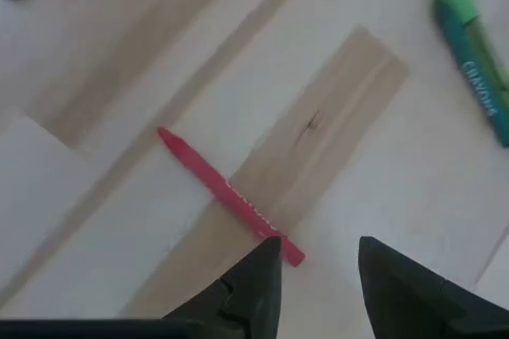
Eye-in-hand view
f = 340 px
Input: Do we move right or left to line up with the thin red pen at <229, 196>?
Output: Hmm, left.
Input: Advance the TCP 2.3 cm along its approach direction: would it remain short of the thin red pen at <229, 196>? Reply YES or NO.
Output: YES
